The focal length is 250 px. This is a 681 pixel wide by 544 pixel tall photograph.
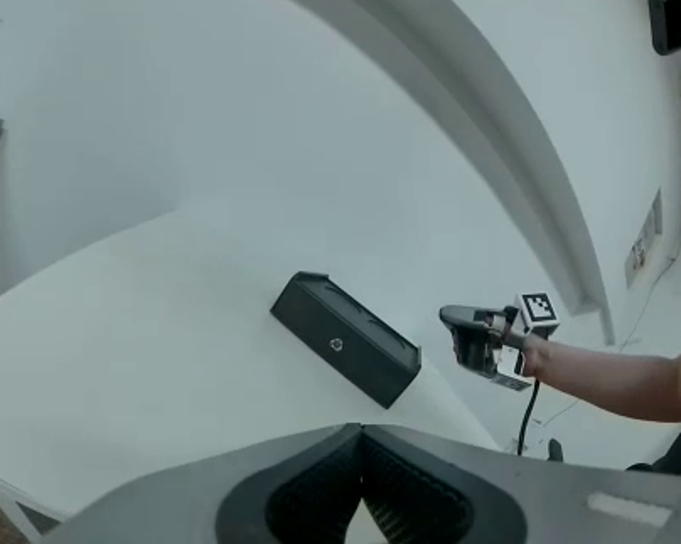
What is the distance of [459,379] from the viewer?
918mm

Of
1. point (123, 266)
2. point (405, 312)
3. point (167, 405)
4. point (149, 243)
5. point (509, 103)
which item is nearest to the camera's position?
point (167, 405)

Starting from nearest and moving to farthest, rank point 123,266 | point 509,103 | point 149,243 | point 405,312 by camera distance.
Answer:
point 123,266 → point 149,243 → point 509,103 → point 405,312

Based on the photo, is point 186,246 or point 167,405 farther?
point 186,246

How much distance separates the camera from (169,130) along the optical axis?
48.3cm

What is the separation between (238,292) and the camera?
40.6cm

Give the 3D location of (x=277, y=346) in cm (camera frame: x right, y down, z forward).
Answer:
(-8.9, 10.3, 34.1)

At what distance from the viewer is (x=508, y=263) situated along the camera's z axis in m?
0.797

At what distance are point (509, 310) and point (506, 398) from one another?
1.093 m

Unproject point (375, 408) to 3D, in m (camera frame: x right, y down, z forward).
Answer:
(0.050, 0.200, 0.337)

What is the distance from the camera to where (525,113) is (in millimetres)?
499

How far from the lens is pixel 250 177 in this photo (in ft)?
1.852

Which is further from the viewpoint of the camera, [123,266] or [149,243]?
[149,243]

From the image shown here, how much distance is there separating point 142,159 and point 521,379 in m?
0.856

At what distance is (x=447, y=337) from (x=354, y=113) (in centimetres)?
74.6

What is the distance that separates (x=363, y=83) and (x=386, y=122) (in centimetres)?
10.9

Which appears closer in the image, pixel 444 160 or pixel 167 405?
pixel 167 405

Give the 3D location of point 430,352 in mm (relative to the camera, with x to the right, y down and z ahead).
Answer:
(319, 282, 832)

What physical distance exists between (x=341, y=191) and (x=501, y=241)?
55.7 centimetres

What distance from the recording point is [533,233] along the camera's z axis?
30.92 inches

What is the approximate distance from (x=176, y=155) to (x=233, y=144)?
0.132 meters

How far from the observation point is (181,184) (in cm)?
52.7

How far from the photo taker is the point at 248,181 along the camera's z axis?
0.566 metres
